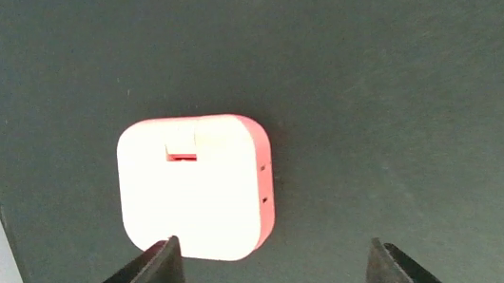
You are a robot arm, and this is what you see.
<question>What's the approach-axis offset to the white cube adapter from the fingertips?</question>
<answer>4.8cm</answer>
<question>What's the horizontal offset of the white cube adapter from the tool tip in this view?</question>
<answer>left 3.0cm</answer>
